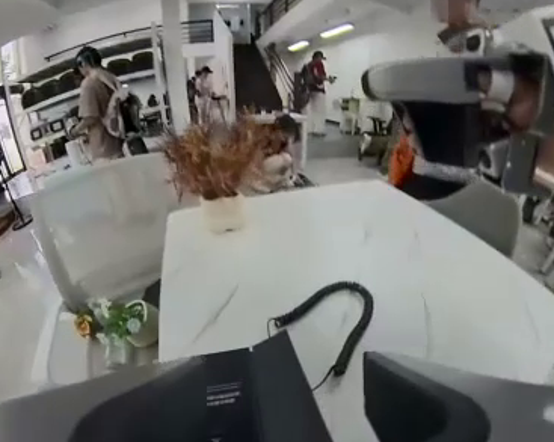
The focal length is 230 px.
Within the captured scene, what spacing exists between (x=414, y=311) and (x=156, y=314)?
682mm

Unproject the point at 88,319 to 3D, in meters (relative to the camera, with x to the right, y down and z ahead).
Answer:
(-0.598, 0.292, 0.555)

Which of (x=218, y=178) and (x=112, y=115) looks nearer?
(x=218, y=178)

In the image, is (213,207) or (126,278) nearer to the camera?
(213,207)

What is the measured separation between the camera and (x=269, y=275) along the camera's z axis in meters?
0.391

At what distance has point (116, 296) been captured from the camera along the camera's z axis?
65.1 centimetres

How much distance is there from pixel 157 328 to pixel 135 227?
12.67 inches

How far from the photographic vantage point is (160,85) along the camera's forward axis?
230.5 centimetres

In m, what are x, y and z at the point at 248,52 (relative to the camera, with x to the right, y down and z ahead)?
(-0.749, -4.355, 5.185)

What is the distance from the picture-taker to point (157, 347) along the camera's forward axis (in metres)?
0.563

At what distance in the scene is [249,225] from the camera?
530 mm

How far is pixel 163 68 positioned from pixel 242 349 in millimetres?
3415

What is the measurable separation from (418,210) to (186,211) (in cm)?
63.8

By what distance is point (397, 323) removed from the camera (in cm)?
28.6

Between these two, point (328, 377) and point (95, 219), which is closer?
point (328, 377)

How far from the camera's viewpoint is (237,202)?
48.2 cm

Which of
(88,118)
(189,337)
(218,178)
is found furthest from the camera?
(88,118)

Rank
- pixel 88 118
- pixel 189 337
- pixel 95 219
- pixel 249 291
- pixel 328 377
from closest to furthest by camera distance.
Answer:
pixel 328 377 → pixel 189 337 → pixel 249 291 → pixel 95 219 → pixel 88 118

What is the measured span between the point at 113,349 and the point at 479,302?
872 millimetres

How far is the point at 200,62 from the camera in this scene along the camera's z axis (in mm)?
6480

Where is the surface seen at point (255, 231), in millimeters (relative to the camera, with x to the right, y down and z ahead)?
(-48, 23, 508)

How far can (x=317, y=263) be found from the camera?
412 mm

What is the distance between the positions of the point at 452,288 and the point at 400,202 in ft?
1.052
